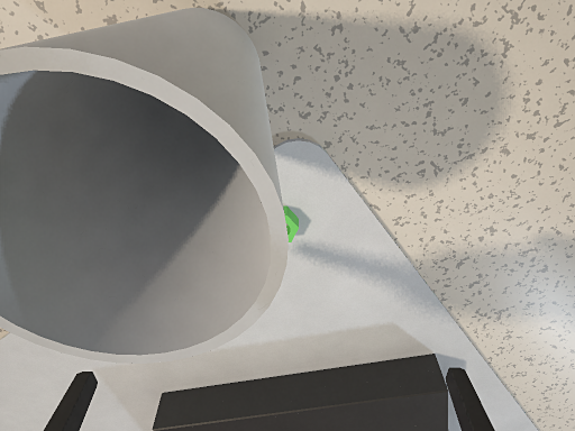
For this image, determine the depth of the cup near x=138, y=190.
The camera is 13.0 centimetres from the cup near x=138, y=190.
Nearer to camera: point x=417, y=136, or point x=386, y=306?
Point x=417, y=136 sits closer.
Does point x=496, y=159 or point x=357, y=344 sit farther from the camera?
Point x=357, y=344 lies farther out.
depth from camera for point x=383, y=19
I'd estimate 15.5 centimetres.
Let me know the depth of point x=571, y=264.
I'd say 22.4 centimetres.
Camera-to-point x=417, y=284 range?
About 22.8 centimetres from the camera.
